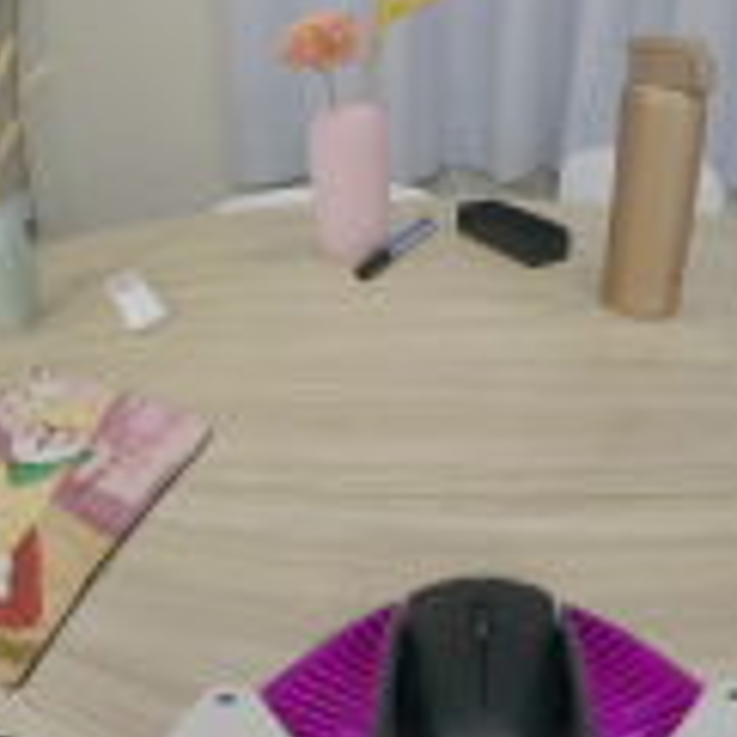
depth offset pixel (x=112, y=502) relative to pixel (x=264, y=581) = 0.045 m
depth offset pixel (x=733, y=301) relative to pixel (x=368, y=575) = 0.172 m
depth offset pixel (x=338, y=216) relative to pixel (x=453, y=313) = 0.070 m
pixel (x=545, y=307) z-depth = 0.392 m
dist pixel (x=453, y=313) to pixel (x=338, y=216) = 0.150 m
straight-line distance pixel (x=545, y=307) to pixel (x=733, y=301) = 0.182 m
